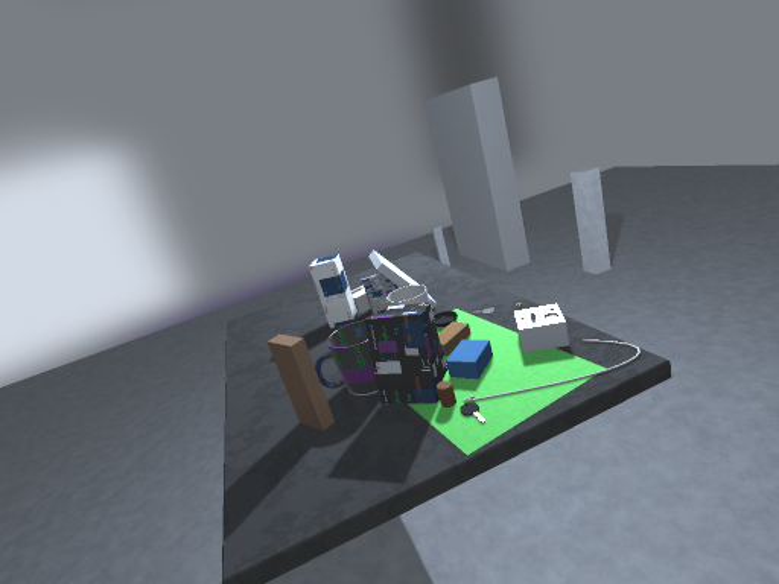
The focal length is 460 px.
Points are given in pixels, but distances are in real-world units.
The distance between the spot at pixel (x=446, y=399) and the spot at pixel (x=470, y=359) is 8.1 cm.
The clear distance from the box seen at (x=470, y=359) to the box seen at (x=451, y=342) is 3.0 cm.
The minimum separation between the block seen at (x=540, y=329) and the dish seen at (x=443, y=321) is 13.2 cm.
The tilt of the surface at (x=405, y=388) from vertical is 13°.
